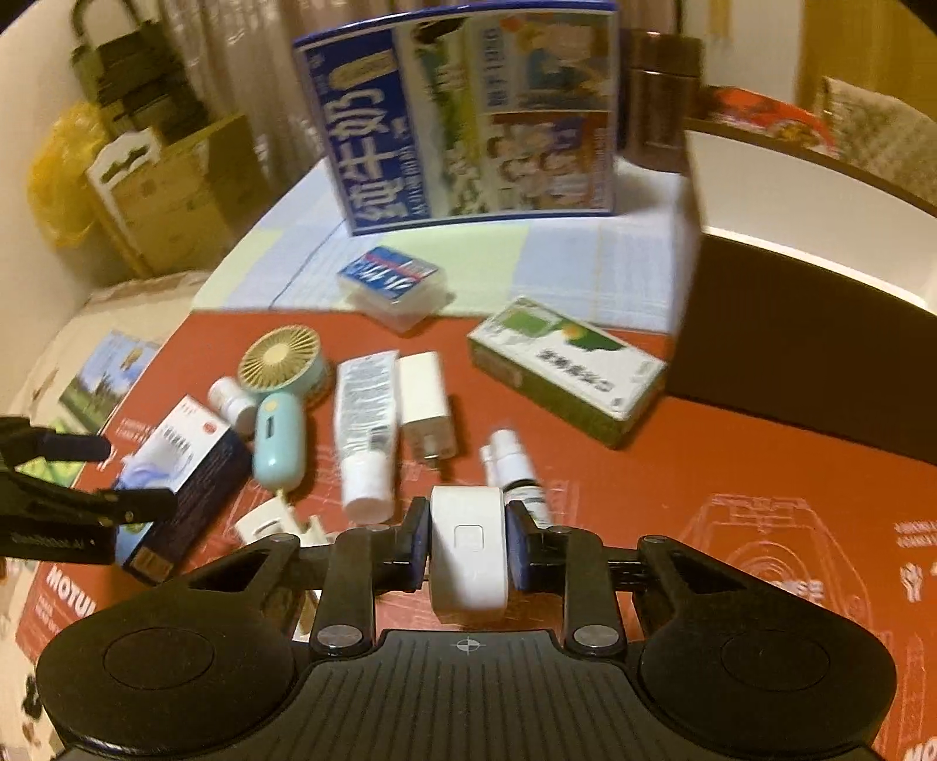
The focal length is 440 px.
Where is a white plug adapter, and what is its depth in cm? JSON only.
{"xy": [427, 429], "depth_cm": 23.5}
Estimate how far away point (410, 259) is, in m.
0.34
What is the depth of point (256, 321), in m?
0.38
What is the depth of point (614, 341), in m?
0.26
